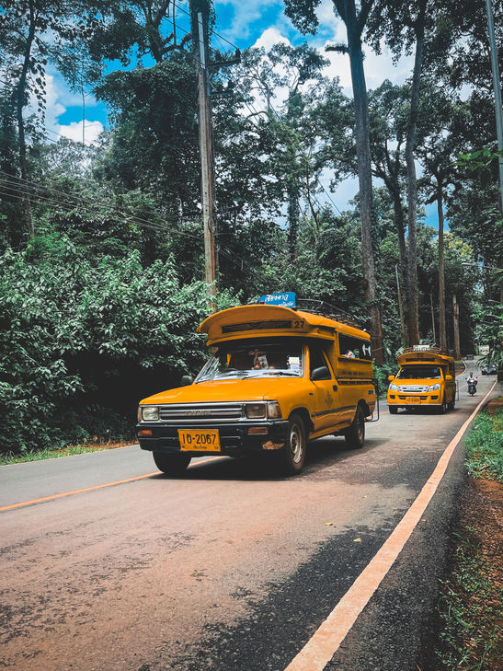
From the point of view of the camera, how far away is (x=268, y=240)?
27.4m

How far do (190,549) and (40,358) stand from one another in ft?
27.4

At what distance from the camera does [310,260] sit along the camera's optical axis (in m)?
30.3

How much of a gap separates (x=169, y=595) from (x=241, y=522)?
5.14ft

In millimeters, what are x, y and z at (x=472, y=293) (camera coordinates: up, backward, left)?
(6088, -72756, -31977)

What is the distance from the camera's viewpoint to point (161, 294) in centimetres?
1319

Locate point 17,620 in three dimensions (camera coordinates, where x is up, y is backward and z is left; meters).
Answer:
(-1.55, -2.68, 1.27)

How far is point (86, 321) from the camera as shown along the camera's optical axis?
12.0 meters

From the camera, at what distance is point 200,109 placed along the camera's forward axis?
17890 millimetres

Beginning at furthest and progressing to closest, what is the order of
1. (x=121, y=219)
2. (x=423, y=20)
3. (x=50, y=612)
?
1. (x=423, y=20)
2. (x=121, y=219)
3. (x=50, y=612)

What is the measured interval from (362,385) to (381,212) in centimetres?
5030

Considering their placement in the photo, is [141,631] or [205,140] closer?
[141,631]

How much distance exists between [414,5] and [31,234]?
2292cm

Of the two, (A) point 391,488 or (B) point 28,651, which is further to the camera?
(A) point 391,488

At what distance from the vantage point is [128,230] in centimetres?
2301

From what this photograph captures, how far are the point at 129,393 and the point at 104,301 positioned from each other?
9.43 feet

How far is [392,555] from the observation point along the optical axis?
3.53m

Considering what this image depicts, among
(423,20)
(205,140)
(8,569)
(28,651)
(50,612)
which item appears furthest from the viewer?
(423,20)

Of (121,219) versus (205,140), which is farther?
(121,219)

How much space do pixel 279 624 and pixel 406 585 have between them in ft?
3.02

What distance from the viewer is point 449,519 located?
14.7 feet

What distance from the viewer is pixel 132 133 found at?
27643 mm

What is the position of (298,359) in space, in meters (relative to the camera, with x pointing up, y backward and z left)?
(-0.36, -7.57, -0.71)
